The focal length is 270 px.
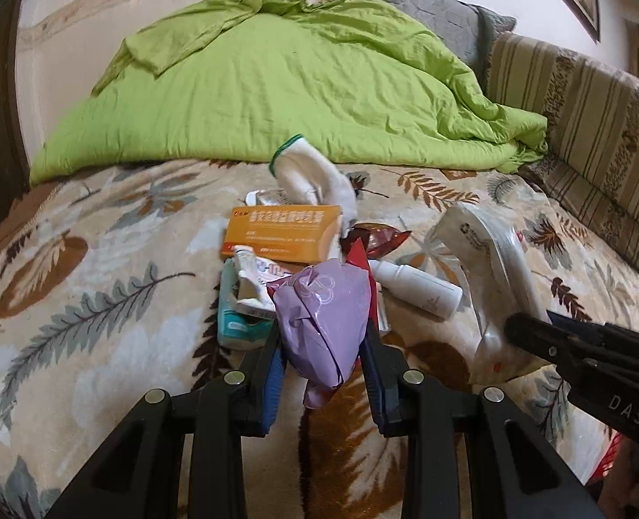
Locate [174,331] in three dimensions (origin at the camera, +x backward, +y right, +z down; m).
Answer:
(-0.170, -0.104, 0.052)

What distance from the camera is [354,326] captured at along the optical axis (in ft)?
0.321

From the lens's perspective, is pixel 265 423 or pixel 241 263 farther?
pixel 241 263

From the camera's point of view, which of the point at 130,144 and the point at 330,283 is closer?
the point at 330,283

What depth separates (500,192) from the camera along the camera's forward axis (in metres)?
0.462

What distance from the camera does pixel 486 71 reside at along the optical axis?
0.601 m

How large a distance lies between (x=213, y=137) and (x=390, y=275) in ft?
1.161

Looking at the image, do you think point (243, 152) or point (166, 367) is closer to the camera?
point (166, 367)

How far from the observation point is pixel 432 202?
1.247ft

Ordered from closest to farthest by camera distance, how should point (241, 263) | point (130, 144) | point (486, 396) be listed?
point (486, 396)
point (241, 263)
point (130, 144)

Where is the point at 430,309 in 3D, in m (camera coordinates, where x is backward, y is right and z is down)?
(-0.210, 0.092, 0.042)

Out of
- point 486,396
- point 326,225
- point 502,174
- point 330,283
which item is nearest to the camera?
point 486,396

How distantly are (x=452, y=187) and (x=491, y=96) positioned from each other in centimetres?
56.9

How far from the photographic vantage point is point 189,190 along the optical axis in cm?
33.8

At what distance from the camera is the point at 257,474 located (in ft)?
0.357

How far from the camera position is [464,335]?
7.80 inches

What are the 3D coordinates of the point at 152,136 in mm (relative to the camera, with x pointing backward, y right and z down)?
(-351, -278, -202)

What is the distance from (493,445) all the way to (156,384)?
0.589 ft

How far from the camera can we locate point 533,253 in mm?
303

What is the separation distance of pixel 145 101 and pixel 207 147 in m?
0.163

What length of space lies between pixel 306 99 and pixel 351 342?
481mm

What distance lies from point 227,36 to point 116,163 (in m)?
0.336

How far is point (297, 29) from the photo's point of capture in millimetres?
485
